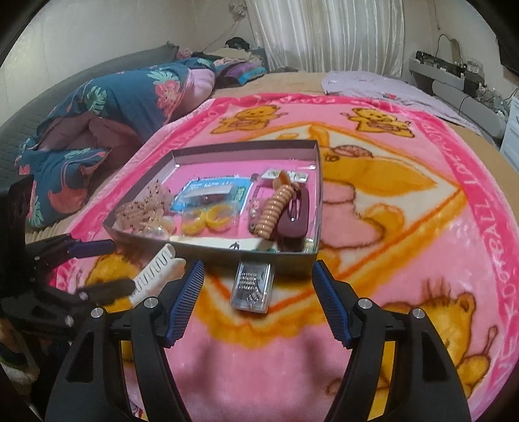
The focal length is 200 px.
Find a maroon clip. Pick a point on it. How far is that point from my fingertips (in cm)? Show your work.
Where the fingertips would meet: pixel (259, 268), depth ≈ 12.9 cm
Maroon clip: pixel (292, 224), depth ≈ 20.0 cm
Ahead = object depth - fingertip depth = 20.0 - 12.9 = 7.1 cm
Right of the fingertips ≈ 3.5 cm
Down from the fingertips ≈ -2.5 cm
Straight-line distance = √(ahead² + right² + down²) = √(7.1² + 3.5² + (-2.5)²) = 8.3 cm
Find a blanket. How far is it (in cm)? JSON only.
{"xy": [420, 226], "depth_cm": 19.2}
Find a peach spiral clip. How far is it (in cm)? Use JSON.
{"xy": [285, 189], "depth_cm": 21.3}
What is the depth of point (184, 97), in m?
0.64
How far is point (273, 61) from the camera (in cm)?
207.8
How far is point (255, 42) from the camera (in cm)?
192.7
